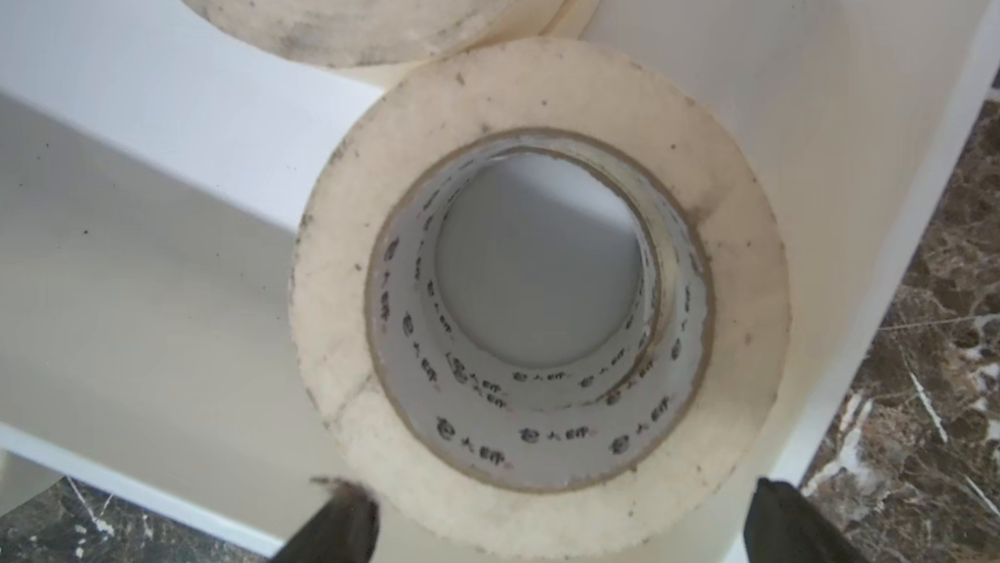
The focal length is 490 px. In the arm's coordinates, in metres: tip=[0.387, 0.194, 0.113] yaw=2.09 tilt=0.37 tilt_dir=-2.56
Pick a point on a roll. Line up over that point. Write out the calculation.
Roll: at (559, 459)
Going straight down, the gripper lands at: (574, 342)
Offset right in the image ≈ -0.002 m
Offset up in the image ≈ -0.008 m
Image right, in the arm's axes = (cos(yaw), sin(yaw)) = (cos(2.09), sin(2.09)) = (-0.496, 0.868)
Image up, in the arm's axes = (-sin(yaw), cos(yaw)) = (-0.868, -0.496)
Move = offset right · image right + offset up · image up = -0.002 · (-0.496, 0.868) + (-0.008) · (-0.868, -0.496) = (0.008, 0.002) m
New position = tip + move = (0.387, 0.194) + (0.008, 0.002) = (0.395, 0.196) m
Length of the move = √(0.008² + 0.002²) = 0.008 m
Lined up before the move (within 0.02 m)? 0.008 < 0.02, so yes
